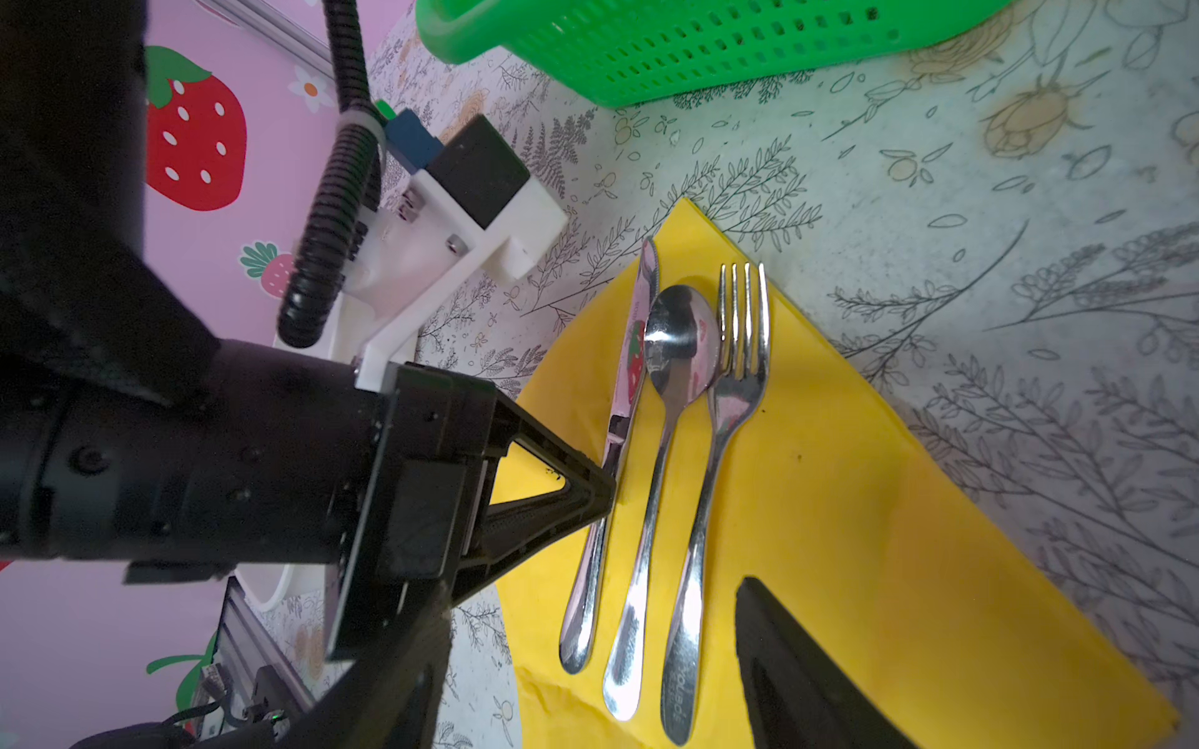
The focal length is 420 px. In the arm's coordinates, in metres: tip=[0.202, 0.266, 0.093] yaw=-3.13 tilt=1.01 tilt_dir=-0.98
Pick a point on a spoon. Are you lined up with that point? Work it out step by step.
Spoon: at (680, 326)
Going straight down, the gripper lands at: (730, 569)
Gap right in the picture ~ -0.003 m
Gap up in the picture ~ 0.083 m
Picture right, in the arm's axes = (cos(yaw), sin(yaw)) = (cos(-3.13), sin(-3.13)) = (-1.000, -0.012)
Picture up, in the arm's axes = (-sin(yaw), cos(yaw)) = (0.012, -1.000)
Move = gap right * picture right + gap up * picture up = -0.003 * (-1.000, -0.012) + 0.083 * (0.012, -1.000) = (0.004, -0.083) m
New position = tip + move = (0.202, 0.266) + (0.004, -0.083) = (0.206, 0.183) m
Distance to move = sqrt(0.004**2 + (-0.083)**2) = 0.083 m
Lined up (within 0.02 m)? 0.083 >= 0.02, so no
